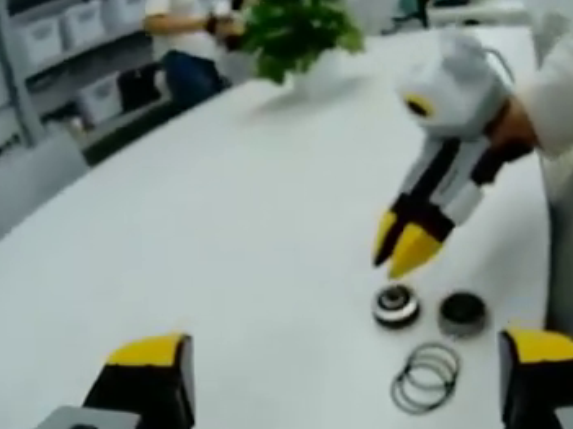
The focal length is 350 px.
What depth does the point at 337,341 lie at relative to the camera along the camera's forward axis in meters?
0.30

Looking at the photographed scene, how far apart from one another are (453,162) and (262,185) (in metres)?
0.36

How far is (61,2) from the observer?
1.79 metres

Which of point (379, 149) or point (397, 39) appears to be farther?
point (397, 39)

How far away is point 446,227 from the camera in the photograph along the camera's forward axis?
25.4cm

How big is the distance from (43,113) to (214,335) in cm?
249.3

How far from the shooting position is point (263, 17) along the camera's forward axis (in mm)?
830

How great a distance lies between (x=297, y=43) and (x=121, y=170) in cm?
61.4

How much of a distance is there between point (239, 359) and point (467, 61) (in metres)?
0.32

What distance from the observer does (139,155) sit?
100.0cm

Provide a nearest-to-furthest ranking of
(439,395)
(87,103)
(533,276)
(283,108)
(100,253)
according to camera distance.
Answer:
(439,395) → (533,276) → (100,253) → (283,108) → (87,103)

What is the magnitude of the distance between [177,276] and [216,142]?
1.621ft

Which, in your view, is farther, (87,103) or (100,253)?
(87,103)

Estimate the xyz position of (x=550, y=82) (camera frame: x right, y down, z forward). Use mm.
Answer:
(225, -110, 219)

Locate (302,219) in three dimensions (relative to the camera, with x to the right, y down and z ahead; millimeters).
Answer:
(22, 7, 470)

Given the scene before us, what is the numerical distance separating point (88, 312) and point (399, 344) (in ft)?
1.36

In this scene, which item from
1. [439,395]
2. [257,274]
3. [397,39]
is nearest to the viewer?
[439,395]

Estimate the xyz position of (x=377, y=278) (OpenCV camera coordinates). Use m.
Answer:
(0.091, 0.066, 0.342)

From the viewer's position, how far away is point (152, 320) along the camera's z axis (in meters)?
0.39

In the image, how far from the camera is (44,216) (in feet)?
2.76

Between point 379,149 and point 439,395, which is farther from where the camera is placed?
point 379,149

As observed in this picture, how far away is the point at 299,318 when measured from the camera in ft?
1.09

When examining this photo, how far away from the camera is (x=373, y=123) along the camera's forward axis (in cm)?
67.9
